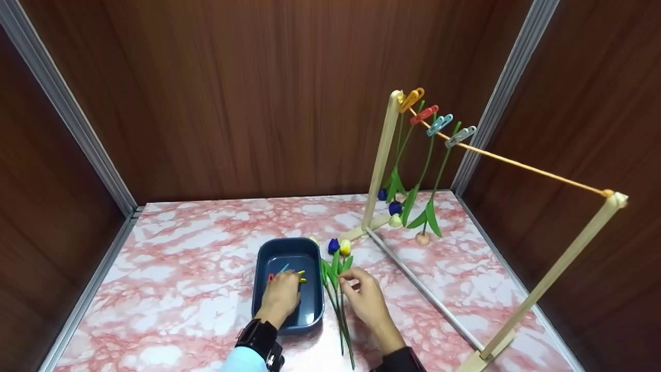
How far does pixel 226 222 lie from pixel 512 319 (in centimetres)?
77.3

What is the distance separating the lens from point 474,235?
2.883 ft

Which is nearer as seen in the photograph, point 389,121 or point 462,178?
point 389,121

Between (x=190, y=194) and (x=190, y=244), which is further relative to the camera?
(x=190, y=194)

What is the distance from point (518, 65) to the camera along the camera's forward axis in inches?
30.01

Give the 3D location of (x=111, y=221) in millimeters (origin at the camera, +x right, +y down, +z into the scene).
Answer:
(-693, 107, 881)

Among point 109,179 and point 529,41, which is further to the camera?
point 109,179

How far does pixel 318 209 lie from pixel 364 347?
1.455ft

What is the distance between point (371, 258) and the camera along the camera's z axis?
79.1 centimetres

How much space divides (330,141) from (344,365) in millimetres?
609

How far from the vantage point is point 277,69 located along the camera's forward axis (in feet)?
2.34

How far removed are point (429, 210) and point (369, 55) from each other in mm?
428

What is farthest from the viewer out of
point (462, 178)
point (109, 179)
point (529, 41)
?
point (462, 178)

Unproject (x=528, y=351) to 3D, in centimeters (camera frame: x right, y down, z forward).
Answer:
(46.4, 37.2, 61.9)

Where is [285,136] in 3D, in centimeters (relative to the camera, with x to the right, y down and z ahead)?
(-12.6, -16.4, 85.5)

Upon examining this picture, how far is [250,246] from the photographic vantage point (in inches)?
31.89

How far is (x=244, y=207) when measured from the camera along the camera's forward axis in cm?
93.3

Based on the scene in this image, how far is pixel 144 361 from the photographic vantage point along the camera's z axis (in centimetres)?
57.5

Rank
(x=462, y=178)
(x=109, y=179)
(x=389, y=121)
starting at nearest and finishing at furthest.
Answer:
(x=389, y=121), (x=109, y=179), (x=462, y=178)

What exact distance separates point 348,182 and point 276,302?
1.817ft

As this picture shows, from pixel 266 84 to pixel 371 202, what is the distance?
434mm

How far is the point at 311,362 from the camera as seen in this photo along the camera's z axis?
58.3 cm

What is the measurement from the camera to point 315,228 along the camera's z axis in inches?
34.43
